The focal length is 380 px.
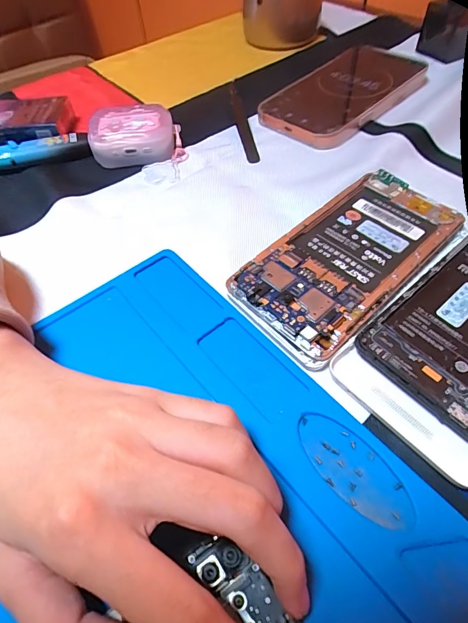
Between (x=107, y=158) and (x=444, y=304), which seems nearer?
(x=444, y=304)

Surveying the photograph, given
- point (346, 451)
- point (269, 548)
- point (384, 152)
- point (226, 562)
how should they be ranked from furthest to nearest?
point (384, 152) → point (346, 451) → point (226, 562) → point (269, 548)

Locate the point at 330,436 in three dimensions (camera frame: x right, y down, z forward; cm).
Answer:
(4.3, 5.5, 16.8)

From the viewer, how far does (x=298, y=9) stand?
0.424m

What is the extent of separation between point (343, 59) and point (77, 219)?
0.311m

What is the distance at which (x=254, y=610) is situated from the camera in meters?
0.128

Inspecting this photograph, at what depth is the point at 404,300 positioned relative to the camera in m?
0.198

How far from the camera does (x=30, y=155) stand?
0.308m

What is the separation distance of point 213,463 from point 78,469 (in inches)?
1.65

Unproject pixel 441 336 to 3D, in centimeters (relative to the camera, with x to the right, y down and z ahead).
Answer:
(10.2, 1.2, 18.6)

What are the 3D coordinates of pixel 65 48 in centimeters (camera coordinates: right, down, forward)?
(-50.4, -79.0, 113.8)

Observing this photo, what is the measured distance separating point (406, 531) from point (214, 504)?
0.274ft

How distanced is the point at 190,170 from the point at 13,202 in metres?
0.135

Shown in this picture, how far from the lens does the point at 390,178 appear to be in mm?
253

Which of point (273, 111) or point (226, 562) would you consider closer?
point (226, 562)

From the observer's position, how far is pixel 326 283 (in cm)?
20.3

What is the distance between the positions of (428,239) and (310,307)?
8.9 cm

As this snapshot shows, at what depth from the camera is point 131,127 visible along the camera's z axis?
29.3cm

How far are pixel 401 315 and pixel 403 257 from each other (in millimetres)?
42

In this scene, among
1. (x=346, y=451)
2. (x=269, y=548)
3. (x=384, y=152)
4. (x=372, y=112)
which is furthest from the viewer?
(x=372, y=112)

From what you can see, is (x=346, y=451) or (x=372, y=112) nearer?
(x=346, y=451)

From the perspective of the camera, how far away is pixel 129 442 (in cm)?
12.5

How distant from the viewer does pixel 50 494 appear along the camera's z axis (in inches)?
4.45
